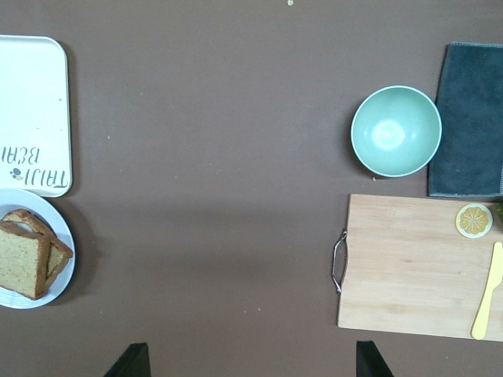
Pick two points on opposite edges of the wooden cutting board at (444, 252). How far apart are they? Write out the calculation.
Physical span ≈ 23.8 cm
Edge pixels: (437, 336), (449, 200)
Span in the image = sqrt((449 - 437)^2 + (336 - 200)^2) = 137 px
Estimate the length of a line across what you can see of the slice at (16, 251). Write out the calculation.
Physical span ≈ 10.9 cm
Edge pixels: (13, 290), (18, 226)
Span in the image = sqrt((18 - 13)^2 + (290 - 226)^2) = 64 px
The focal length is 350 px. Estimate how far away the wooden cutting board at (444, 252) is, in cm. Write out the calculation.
Depth = focal length * physical span / span in the image = 350 * 23.8 / 137 = 60.8 cm
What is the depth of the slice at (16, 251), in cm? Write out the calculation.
Depth = focal length * physical span / span in the image = 350 * 10.9 / 64 = 59.6 cm
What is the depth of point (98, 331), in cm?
66.4
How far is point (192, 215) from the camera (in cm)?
61.6
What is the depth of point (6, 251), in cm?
57.5
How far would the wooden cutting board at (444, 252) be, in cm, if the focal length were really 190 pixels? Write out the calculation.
Depth = focal length * physical span / span in the image = 190 * 23.8 / 137 = 33.0 cm
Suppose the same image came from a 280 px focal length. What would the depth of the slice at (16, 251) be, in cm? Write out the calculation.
Depth = focal length * physical span / span in the image = 280 * 10.9 / 64 = 47.7 cm
